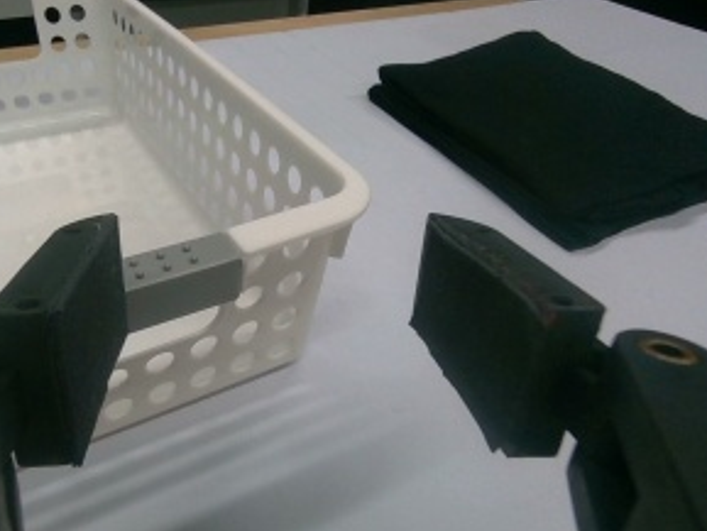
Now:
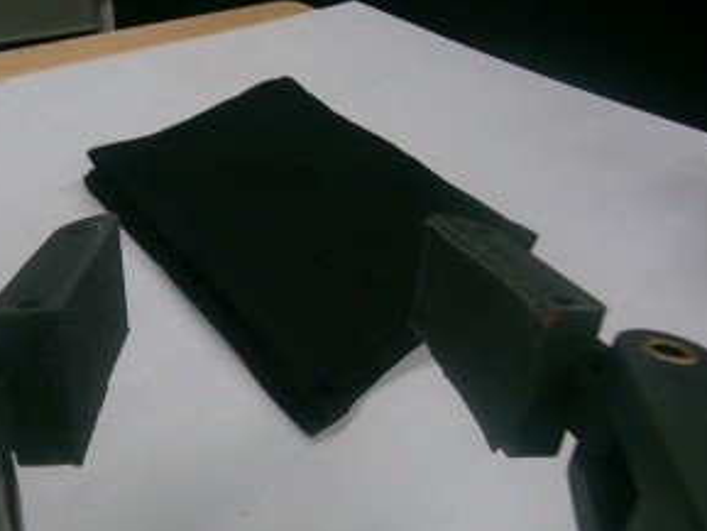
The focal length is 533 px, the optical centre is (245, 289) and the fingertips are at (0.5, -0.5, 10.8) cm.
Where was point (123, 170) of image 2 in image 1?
[408, 80]
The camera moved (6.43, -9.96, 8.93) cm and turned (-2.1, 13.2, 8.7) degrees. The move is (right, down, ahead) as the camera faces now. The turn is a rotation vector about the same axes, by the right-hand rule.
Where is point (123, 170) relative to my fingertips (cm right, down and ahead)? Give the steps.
Match in image 1: (408, 80)
Lens distortion: small
With the camera's turn undone = (408, 80) rotated by (2.1, -13.2, -8.7) degrees = (249, 52)
Disparity in x = 249 − 123 = 126 px
Pixels from centre = 249 − 245 = 4 px
Depth = (focal length × move right − pixels from centre × move ahead) / disparity = (533 × 6.43 − 4 × 8.93) / 126 = (3427.19 − 35.72) / 126 = 3391.47 / 126 = 26.9 cm
Right of the camera = (x − centre x) × depth / focal length = (123 − 245) × 26.9 / 533 = -6.2 cm
Down from the camera = (y − centre y) × depth / focal length = (170 − 289) × 26.9 / 533 = -6.0 cm
From the fingertips = (right, down, depth) − fingertips = (-6.2, -6.0, 26.9) − (0.5, -0.5, 10.8) = (-6.7, -5.5, 16.1) cm
Is that point where the fingertips would close? no
